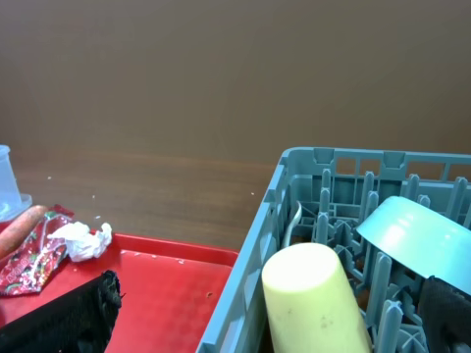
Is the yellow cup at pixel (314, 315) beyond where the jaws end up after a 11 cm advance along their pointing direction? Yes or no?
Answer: No.
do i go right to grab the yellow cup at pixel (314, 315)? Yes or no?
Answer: Yes.
